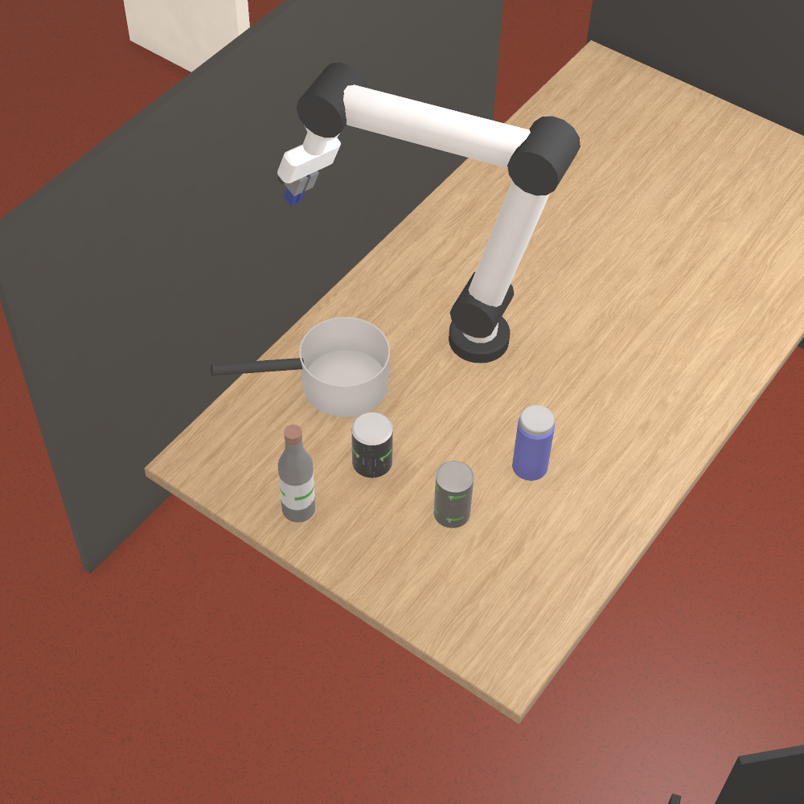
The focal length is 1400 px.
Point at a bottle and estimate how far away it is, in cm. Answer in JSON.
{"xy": [296, 477], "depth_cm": 238.9}
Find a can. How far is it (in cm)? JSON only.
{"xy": [372, 445], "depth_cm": 247.5}
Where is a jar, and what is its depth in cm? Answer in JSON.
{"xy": [533, 442], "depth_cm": 246.4}
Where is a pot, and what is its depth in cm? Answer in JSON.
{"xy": [334, 366], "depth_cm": 271.5}
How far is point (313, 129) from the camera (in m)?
2.461
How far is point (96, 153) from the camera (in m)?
2.441
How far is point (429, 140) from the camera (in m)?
2.374
